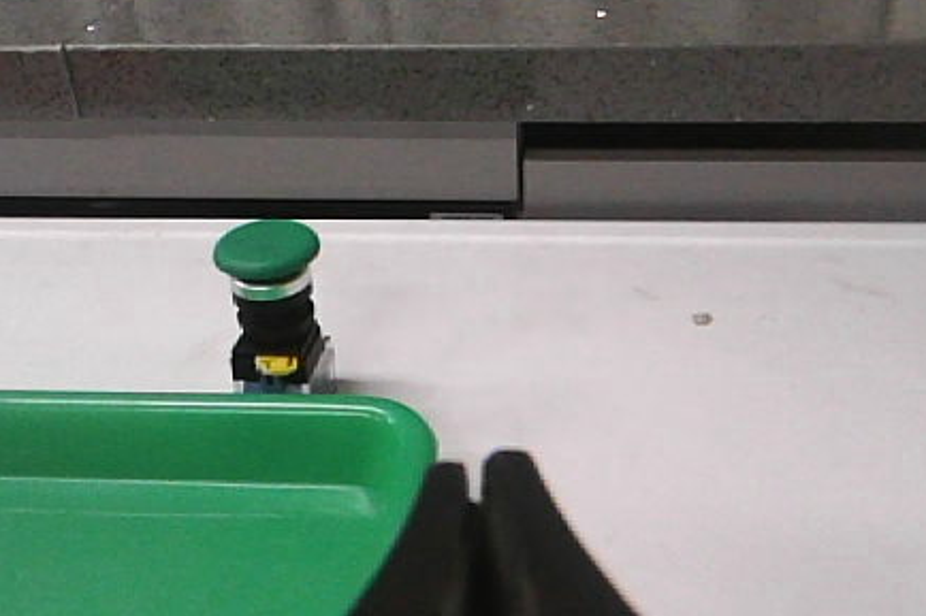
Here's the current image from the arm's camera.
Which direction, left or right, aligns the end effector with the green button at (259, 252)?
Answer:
left
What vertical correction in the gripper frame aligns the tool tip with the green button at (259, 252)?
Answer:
6.1 cm down
